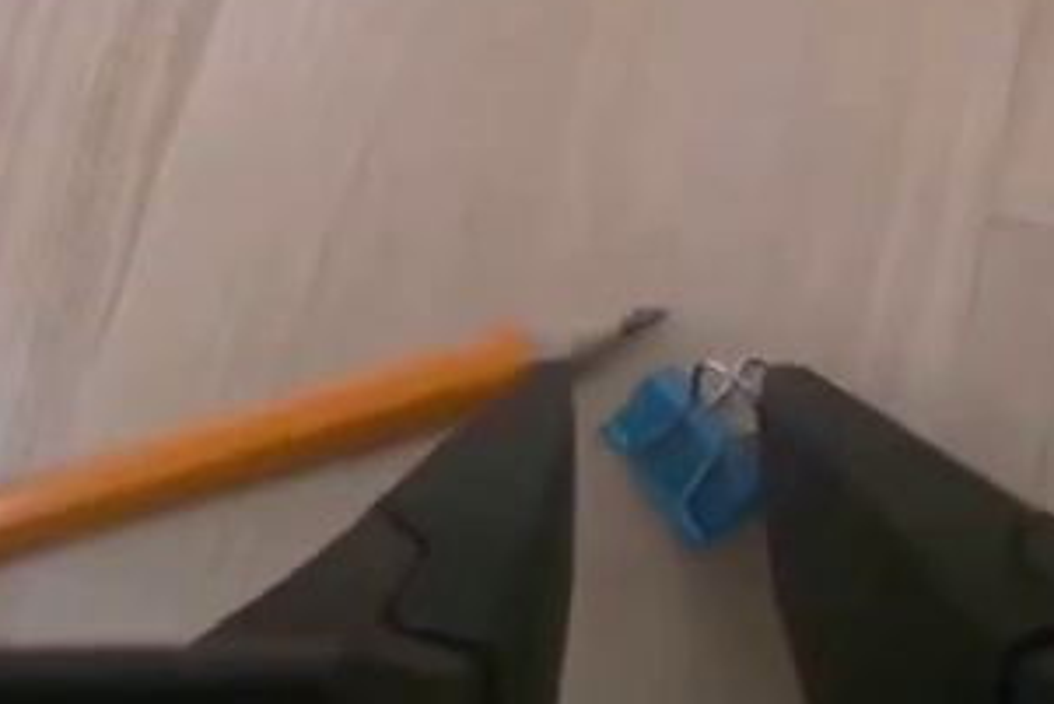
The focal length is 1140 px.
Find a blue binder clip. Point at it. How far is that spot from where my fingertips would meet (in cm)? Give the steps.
Where the fingertips would meet: pixel (678, 432), depth ≈ 10.9 cm
Blue binder clip: pixel (674, 450), depth ≈ 11.1 cm
Ahead = object depth − fingertip depth = 11.1 − 10.9 = 0.2 cm
Right of the fingertips ≈ 0.0 cm
Down from the fingertips ≈ 0.2 cm
Straight-line distance = √(ahead² + right² + down²) = √(0.2² + 0.0² + 0.2²) = 0.3 cm
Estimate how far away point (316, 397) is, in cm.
11.9
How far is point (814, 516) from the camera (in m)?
0.088
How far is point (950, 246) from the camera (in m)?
0.111
